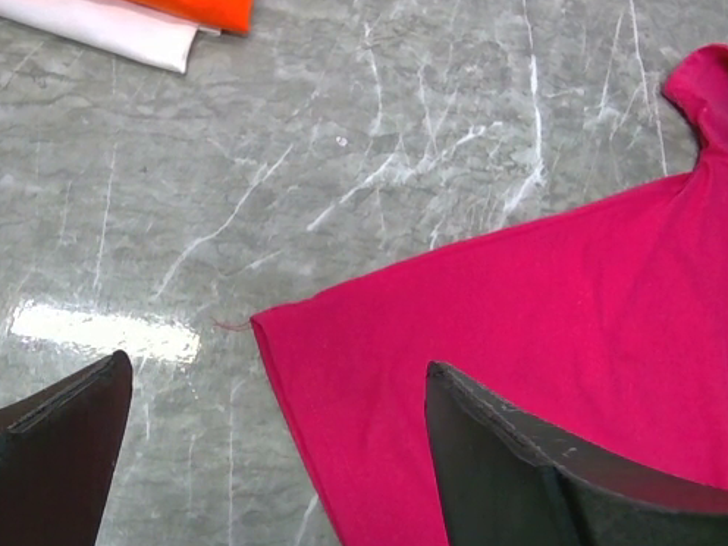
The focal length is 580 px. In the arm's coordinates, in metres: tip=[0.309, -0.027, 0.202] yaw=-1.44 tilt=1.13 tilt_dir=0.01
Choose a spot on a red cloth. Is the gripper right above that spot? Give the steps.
Red cloth: at (615, 316)
Spot straight below the gripper: (212, 408)
Error right in the picture ≈ 0.271 m
Error up in the picture ≈ 0.067 m
Picture right, in the arm's axes = (cos(yaw), sin(yaw)) = (cos(-1.44), sin(-1.44)) = (0.130, -0.991)
Picture up, in the arm's axes = (-sin(yaw), cos(yaw)) = (0.991, 0.130)
Move = error right * picture right + error up * picture up = 0.271 * (0.130, -0.991) + 0.067 * (0.991, 0.130) = (0.102, -0.260) m
Goal = tip + move = (0.309, -0.027) + (0.102, -0.260) = (0.411, -0.287) m
Length of the move = sqrt(0.102^2 + (-0.260)^2) = 0.279 m
Lined up (within 0.02 m)? 0.279 >= 0.02, so no
